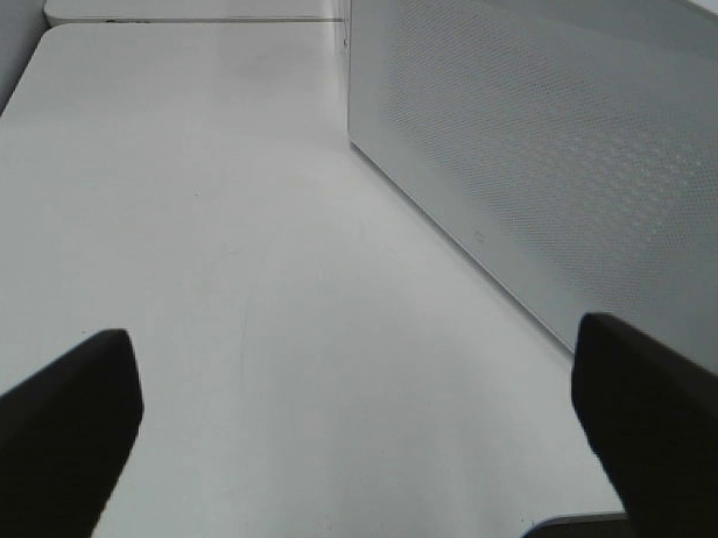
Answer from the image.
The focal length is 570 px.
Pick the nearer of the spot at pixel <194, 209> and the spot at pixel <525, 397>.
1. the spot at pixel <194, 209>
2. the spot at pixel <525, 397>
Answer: 2
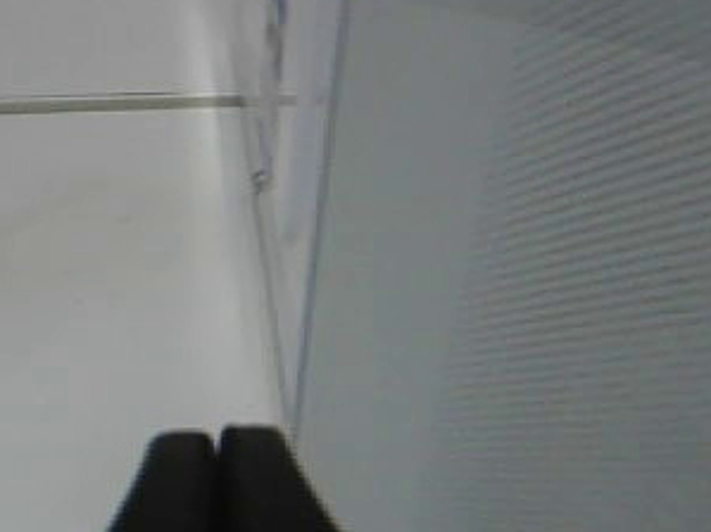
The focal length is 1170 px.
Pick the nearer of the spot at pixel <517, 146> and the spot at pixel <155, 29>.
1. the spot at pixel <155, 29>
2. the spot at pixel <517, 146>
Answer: 2
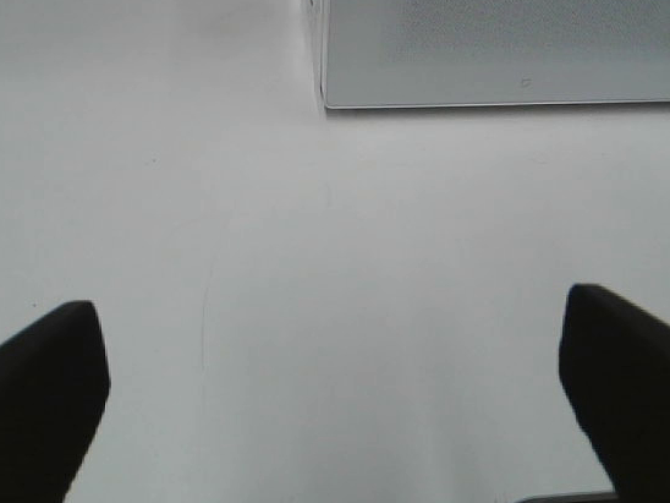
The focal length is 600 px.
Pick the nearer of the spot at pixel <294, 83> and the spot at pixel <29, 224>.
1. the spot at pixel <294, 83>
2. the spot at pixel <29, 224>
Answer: 2
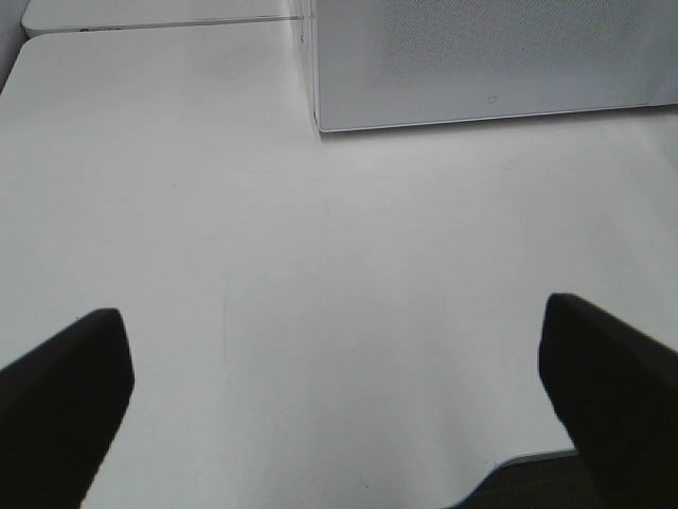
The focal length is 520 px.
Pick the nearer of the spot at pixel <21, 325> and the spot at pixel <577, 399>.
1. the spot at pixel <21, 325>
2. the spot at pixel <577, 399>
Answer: 2
